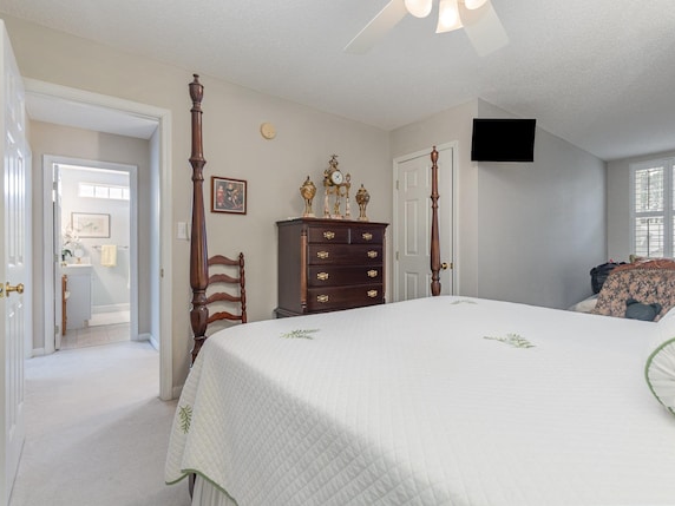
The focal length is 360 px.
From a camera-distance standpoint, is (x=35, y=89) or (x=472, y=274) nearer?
(x=35, y=89)

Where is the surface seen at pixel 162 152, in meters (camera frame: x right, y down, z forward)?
(-1.26, -0.72, 2.62)

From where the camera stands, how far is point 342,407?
71 cm

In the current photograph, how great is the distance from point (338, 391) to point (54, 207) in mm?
4432

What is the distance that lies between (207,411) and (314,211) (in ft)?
8.14

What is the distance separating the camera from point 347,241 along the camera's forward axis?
3.05 metres

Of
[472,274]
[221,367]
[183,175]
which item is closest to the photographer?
[221,367]

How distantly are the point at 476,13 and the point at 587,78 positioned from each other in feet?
6.22

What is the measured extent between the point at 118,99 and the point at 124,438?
2122 mm

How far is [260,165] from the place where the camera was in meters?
3.08

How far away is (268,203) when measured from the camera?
10.3 feet

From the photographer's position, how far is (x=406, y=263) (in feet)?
12.9

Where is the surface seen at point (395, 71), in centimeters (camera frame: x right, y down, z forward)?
(45, -138, 272)

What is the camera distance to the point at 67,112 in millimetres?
3433

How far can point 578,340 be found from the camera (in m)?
1.17

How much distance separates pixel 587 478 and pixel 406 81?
2957mm

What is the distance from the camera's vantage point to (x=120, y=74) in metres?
2.46

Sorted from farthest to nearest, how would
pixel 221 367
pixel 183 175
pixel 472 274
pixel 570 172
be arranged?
pixel 570 172
pixel 472 274
pixel 183 175
pixel 221 367

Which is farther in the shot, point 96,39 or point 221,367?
point 96,39

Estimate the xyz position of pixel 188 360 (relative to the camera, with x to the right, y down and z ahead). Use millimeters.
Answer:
(-1101, 795, 2690)

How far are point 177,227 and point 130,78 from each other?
3.43 feet

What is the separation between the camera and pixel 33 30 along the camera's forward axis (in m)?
2.18

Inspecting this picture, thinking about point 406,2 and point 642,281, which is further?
point 642,281
